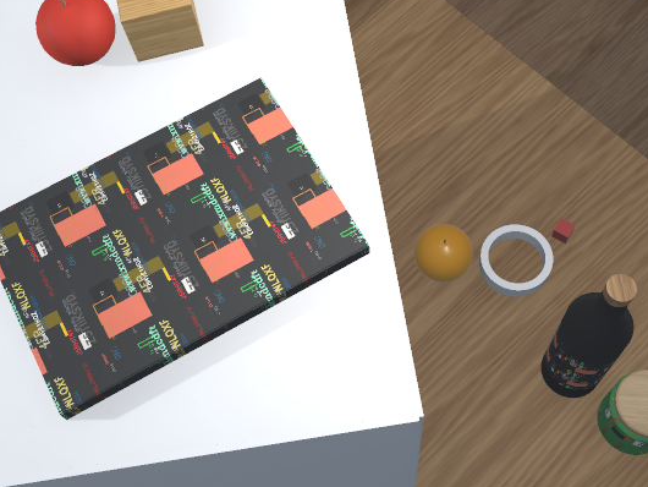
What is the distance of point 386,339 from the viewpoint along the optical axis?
0.67 metres

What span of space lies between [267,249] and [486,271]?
2.073 feet

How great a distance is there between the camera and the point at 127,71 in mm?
776

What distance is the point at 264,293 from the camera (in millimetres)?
674

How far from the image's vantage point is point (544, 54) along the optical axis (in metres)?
2.36

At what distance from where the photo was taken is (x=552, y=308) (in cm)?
126.0

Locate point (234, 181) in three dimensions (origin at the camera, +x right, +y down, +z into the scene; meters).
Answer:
(-0.068, -0.047, 0.711)

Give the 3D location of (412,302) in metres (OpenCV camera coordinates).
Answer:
(0.121, 0.081, 1.277)

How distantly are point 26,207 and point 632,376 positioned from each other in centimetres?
73.9

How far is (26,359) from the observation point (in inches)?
26.86

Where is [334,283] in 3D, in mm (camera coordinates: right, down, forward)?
(8, 29, 689)

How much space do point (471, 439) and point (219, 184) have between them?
2.065ft

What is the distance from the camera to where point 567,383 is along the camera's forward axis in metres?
1.16

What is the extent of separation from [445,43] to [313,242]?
2.742 ft

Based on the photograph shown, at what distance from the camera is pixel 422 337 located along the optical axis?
4.124ft

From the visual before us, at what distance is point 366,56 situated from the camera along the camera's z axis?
4.724 feet
